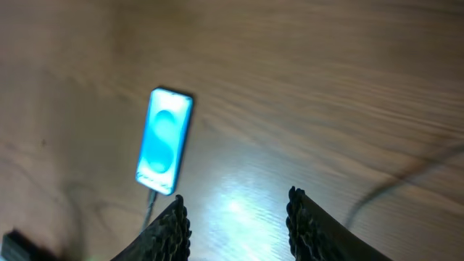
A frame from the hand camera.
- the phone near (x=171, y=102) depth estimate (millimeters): 355
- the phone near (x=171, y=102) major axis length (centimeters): 16
